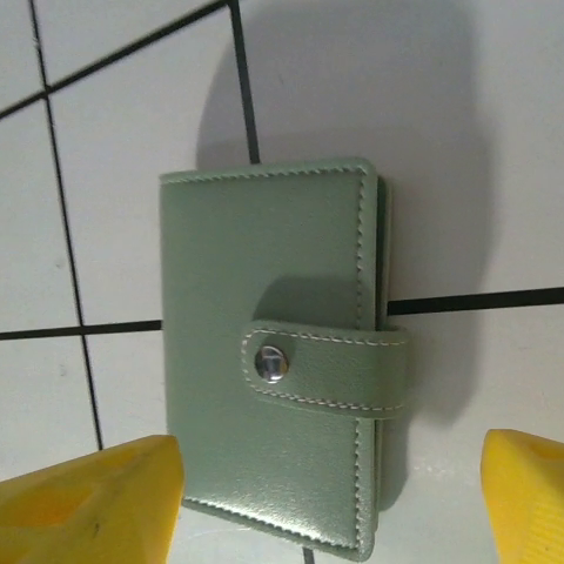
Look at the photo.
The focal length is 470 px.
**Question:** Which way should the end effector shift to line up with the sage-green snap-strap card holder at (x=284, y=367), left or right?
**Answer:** left

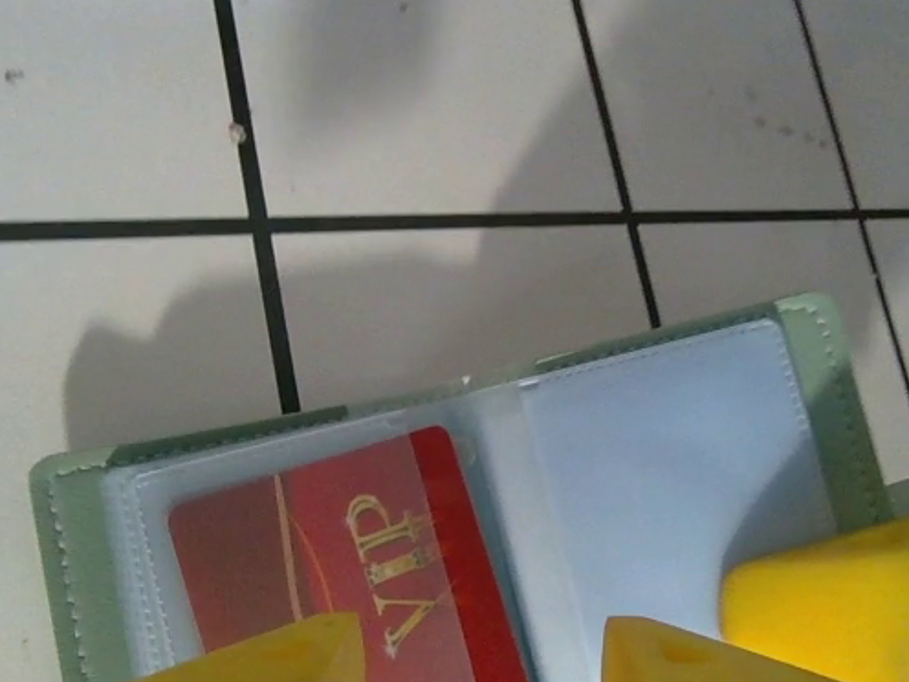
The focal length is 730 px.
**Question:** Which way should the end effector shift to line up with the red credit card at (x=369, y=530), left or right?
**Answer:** left

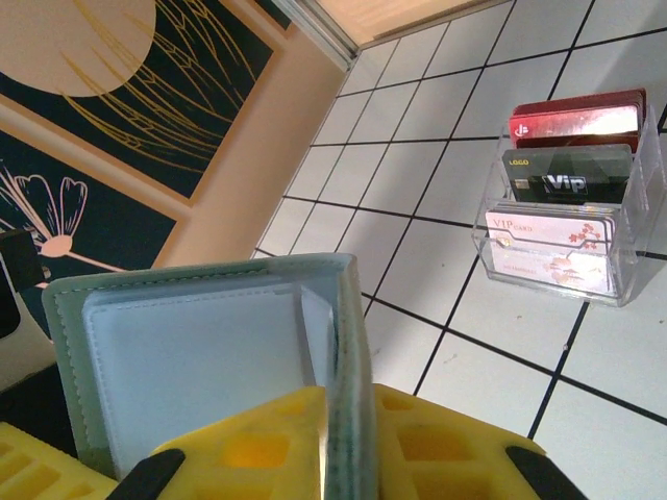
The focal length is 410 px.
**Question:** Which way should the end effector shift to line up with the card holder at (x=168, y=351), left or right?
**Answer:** left

